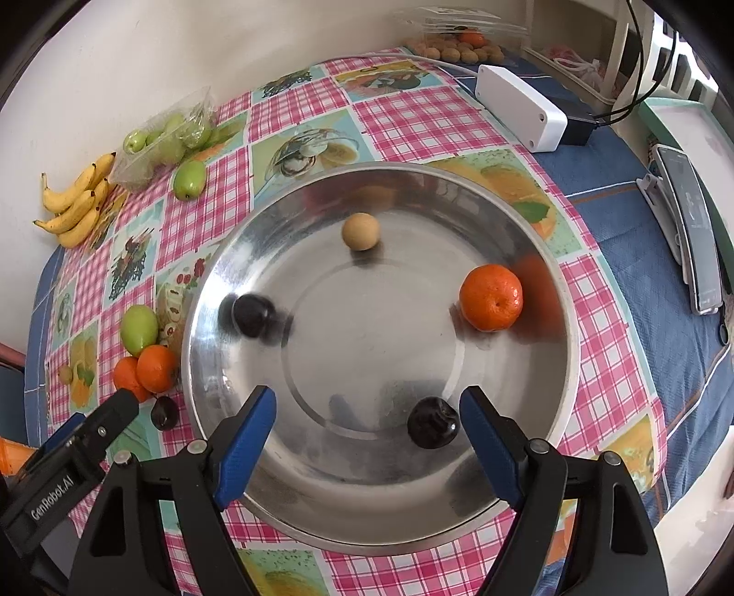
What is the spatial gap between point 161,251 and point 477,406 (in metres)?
0.312

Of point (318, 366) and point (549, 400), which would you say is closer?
point (549, 400)

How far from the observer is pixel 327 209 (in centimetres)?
18.9

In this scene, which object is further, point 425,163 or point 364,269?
point 425,163

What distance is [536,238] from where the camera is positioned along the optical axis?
0.136m

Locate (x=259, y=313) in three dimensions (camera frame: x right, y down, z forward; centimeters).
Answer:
(-6.7, -0.1, 17.0)

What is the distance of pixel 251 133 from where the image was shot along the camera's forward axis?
26.6 centimetres

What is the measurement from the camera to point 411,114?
230 mm

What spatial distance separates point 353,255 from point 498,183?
0.430ft

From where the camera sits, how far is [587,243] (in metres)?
0.160

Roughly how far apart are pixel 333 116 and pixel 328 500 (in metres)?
0.339

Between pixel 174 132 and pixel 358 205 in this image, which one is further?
pixel 174 132

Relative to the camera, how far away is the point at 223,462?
0.063 meters

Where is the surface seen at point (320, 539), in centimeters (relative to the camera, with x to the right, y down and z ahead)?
(-2.3, 11.3, 10.7)

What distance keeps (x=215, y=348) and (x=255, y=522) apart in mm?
125

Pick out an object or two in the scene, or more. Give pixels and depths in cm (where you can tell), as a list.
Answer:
- phone (692,229)
- white box (518,107): 17.9 cm
- mandarin (491,297): 13.5 cm
- steel bowl (569,348): 11.5 cm
- tan round fruit (360,231): 17.4 cm
- dark cherry (432,422): 12.9 cm

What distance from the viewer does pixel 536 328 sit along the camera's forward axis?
0.458 feet

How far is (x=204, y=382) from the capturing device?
15.5 cm
